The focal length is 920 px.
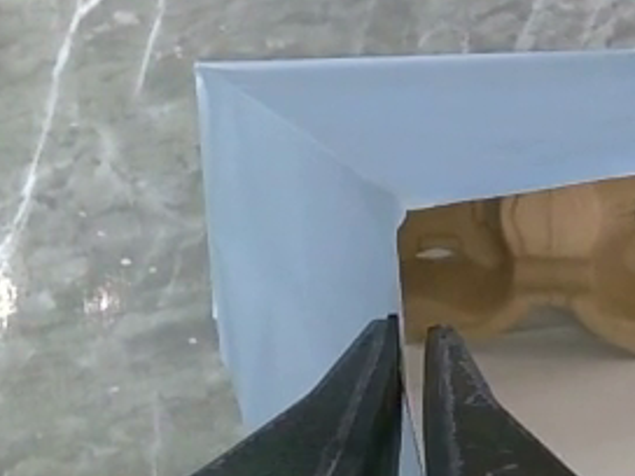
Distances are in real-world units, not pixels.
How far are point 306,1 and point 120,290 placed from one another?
14.4 cm

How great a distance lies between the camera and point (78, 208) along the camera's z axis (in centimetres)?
38.7

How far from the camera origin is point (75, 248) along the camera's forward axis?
0.390 meters

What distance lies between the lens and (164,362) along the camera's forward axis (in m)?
0.406

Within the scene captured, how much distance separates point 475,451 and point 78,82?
1.048ft

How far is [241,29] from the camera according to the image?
0.386m

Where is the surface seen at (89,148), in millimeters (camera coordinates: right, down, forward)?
(-90, -36, 383)

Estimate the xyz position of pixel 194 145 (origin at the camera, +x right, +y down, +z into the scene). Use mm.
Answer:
(-50, -38, 391)

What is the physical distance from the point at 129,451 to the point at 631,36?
0.298m

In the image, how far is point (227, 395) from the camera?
414 mm

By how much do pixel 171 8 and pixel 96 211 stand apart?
8.8 centimetres

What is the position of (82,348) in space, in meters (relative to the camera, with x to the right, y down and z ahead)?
(-0.096, 0.046, 0.398)

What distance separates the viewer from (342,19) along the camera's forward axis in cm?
39.4

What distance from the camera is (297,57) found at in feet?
1.287

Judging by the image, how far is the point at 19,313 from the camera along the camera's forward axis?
0.390 metres

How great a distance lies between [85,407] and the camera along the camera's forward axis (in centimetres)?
40.3
